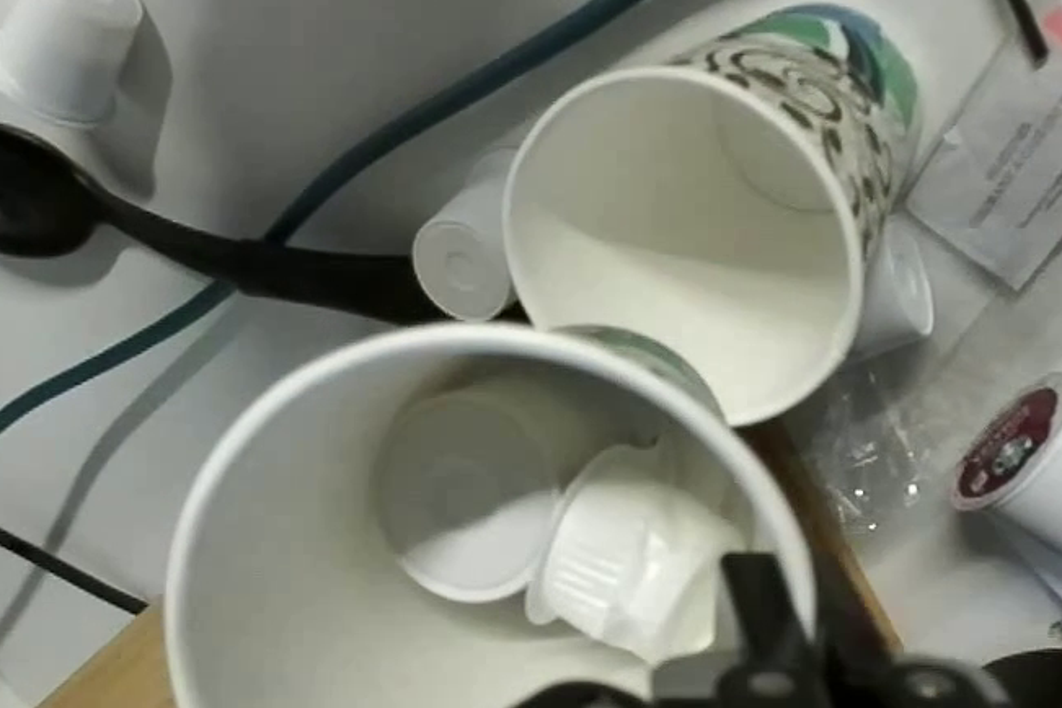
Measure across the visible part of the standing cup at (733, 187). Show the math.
True size ≈ 7.6 cm
Edges: (560, 99), (871, 257)
Apparent size = √((871 - 560)² + (257 - 99)²) = 349 px
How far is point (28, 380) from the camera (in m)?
0.626
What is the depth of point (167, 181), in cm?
49.3
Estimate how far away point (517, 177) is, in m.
0.279
